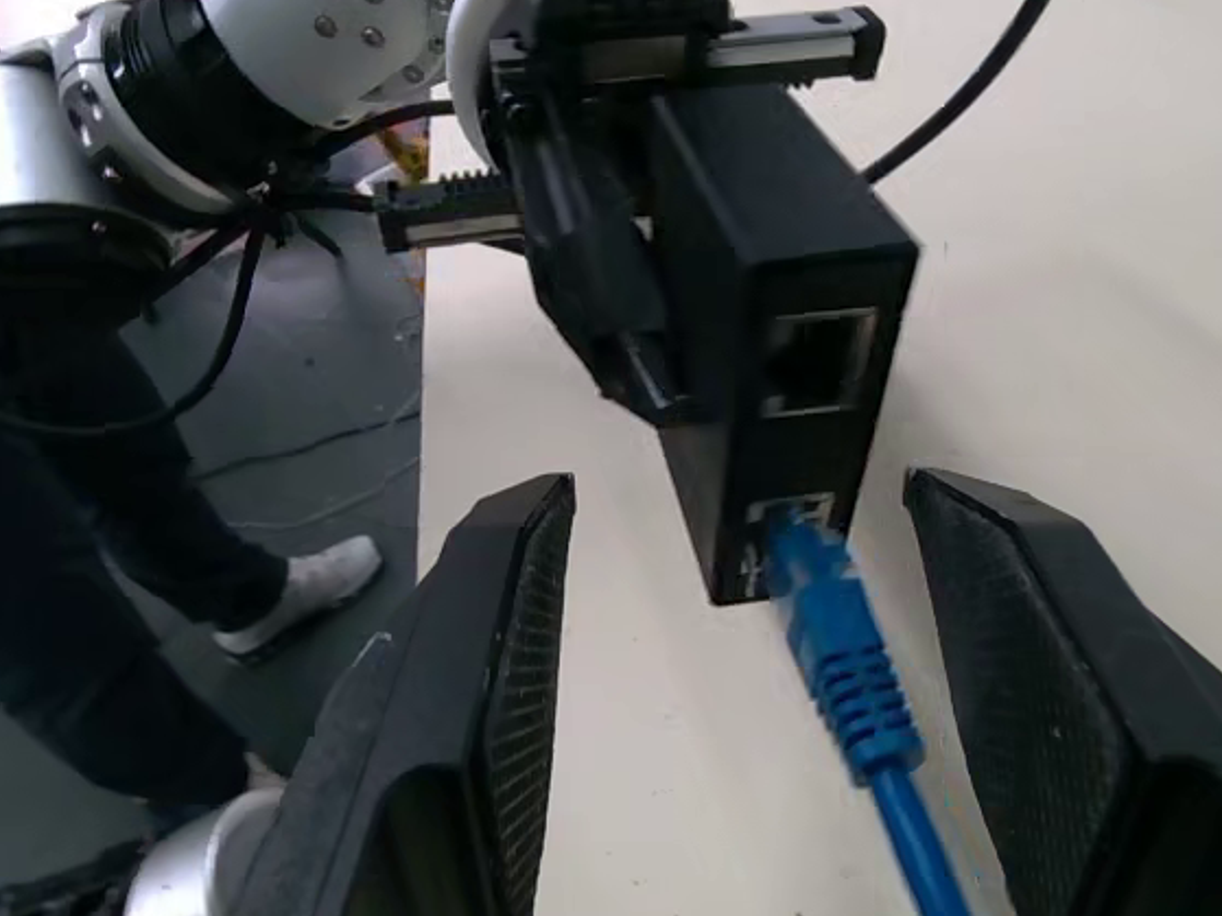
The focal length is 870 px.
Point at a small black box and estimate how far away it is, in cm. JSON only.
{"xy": [788, 267], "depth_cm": 9.6}
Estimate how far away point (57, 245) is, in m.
0.234
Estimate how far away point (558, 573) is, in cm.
10.2
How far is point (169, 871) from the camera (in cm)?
34.4
